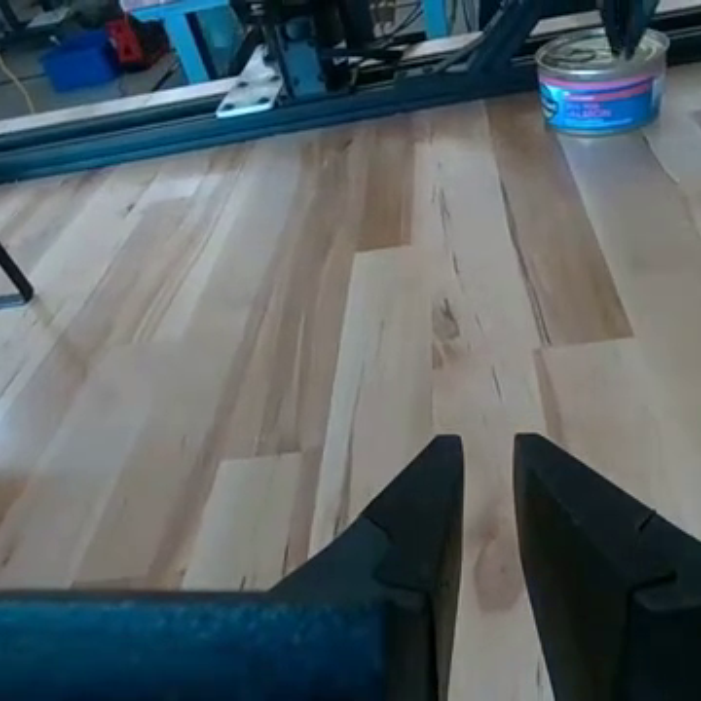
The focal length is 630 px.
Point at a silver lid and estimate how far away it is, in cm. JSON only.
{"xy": [577, 57], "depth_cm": 41.8}
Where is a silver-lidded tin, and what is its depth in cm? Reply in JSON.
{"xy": [602, 88], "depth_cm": 40.2}
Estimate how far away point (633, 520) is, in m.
0.073
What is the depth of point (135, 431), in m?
0.280
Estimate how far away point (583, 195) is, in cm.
36.8
